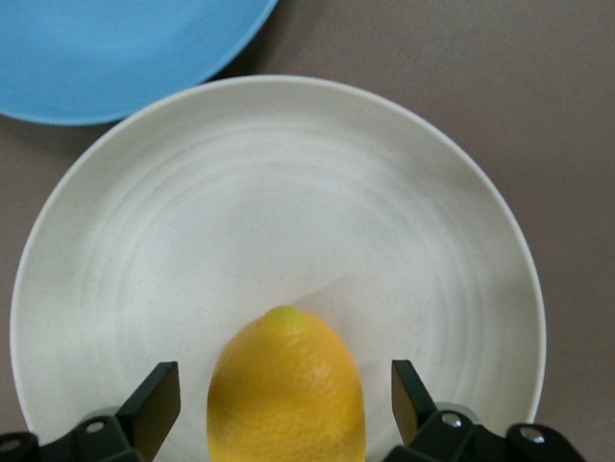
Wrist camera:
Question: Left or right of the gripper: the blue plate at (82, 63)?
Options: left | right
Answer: left

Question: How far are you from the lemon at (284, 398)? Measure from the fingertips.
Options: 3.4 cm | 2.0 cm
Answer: 3.4 cm

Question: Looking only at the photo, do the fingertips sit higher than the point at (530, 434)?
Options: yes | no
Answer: yes

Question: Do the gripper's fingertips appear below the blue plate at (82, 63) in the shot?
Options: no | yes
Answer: yes

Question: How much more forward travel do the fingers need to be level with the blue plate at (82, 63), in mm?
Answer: 17 mm

